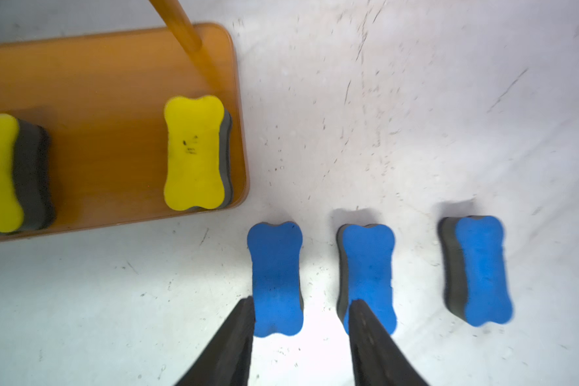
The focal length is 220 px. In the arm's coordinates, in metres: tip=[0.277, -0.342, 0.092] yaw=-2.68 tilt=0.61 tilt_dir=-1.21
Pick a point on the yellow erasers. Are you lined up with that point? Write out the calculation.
Yellow erasers: pixel (193, 152)
Spot straight below the gripper: (298, 278)
Gap right in the picture: about -0.068 m
Gap up in the picture: about 0.077 m
Picture right, in the arm's axes = (cos(yaw), sin(yaw)) = (cos(-2.68), sin(-2.68)) = (-0.895, -0.445)
Picture up, in the arm's axes = (-sin(yaw), cos(yaw)) = (0.445, -0.895)
Move = gap right * picture right + gap up * picture up = -0.068 * (-0.895, -0.445) + 0.077 * (0.445, -0.895) = (0.095, -0.039) m
New position = tip + move = (0.277, -0.342) + (0.095, -0.039) = (0.372, -0.381) m
Length of the move = sqrt(0.095^2 + (-0.039)^2) = 0.103 m
Lined up (within 0.02 m)? 0.103 >= 0.02, so no
